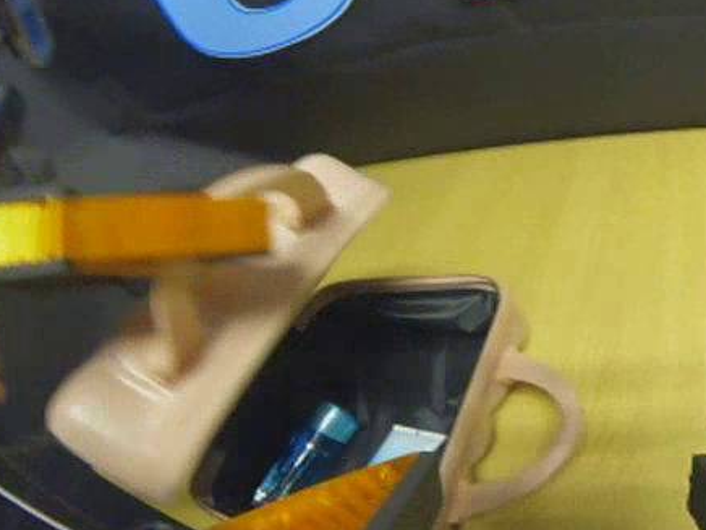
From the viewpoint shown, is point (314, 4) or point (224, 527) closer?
point (224, 527)

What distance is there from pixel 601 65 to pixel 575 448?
0.507 m

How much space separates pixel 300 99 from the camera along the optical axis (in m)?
0.736

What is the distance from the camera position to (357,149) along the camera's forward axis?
0.801 m

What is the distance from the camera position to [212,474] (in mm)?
377

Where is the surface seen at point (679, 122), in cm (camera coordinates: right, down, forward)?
(40.7, -23.0, 51.7)

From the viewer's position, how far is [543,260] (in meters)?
0.450

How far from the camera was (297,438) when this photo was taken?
0.400m

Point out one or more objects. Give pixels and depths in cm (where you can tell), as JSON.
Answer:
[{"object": "lid", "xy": [175, 378]}, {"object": "lighter blue packet", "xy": [407, 440], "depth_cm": 37.2}, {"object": "blue tube", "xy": [308, 451], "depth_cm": 38.6}]

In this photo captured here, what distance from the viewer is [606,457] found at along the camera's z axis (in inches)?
10.55

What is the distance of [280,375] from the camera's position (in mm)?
449

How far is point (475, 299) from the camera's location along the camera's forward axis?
1.346ft

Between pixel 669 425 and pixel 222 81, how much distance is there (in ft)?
2.653

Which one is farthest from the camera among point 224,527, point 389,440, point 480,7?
point 480,7

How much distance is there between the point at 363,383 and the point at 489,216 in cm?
26.2

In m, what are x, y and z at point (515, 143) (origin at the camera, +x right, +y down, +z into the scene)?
(0.225, -0.204, 0.668)

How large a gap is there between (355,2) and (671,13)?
391 mm
